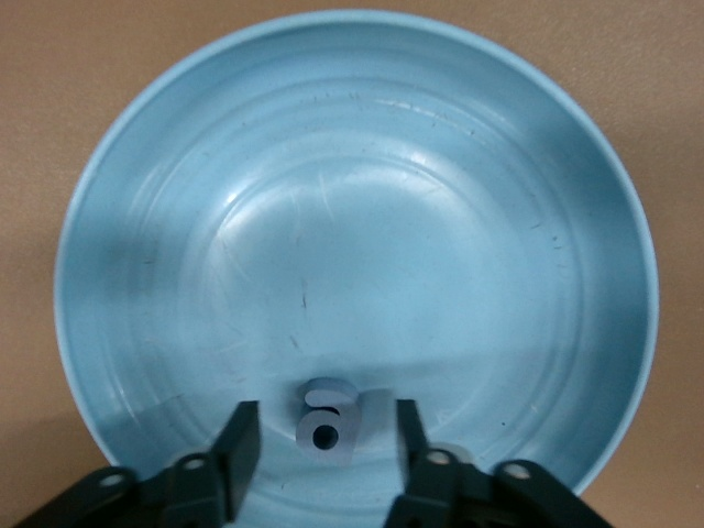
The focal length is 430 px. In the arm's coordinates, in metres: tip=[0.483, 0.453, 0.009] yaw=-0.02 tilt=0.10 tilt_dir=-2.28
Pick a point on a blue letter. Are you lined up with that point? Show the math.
Blue letter: at (328, 414)
Going straight down, the gripper lands at: (326, 420)
Error right in the picture ≈ 0.001 m
Error up in the picture ≈ 0.003 m
Picture right, in the arm's axes = (cos(yaw), sin(yaw)) = (cos(-0.02), sin(-0.02)) = (1.000, -0.020)
Picture up, in the arm's axes = (-sin(yaw), cos(yaw)) = (0.020, 1.000)
Move = error right · picture right + error up · picture up = 0.001 · (1.000, -0.020) + 0.003 · (0.020, 1.000) = (0.001, 0.003) m
Goal = tip + move = (0.483, 0.453) + (0.001, 0.003) = (0.484, 0.456) m
Length of the move = √(0.001² + 0.003²) = 0.003 m
Lined up (within 0.02 m)? 0.003 < 0.02, so yes
